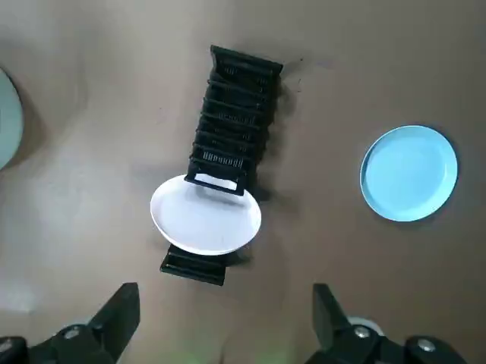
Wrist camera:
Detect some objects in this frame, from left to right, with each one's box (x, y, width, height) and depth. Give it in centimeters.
1. white plate: [0, 69, 24, 100], 52.3 cm
2. white plate: [150, 174, 111, 82], 49.1 cm
3. black plastic dish rack: [185, 46, 97, 150], 51.6 cm
4. light blue plate: [360, 125, 98, 96], 56.9 cm

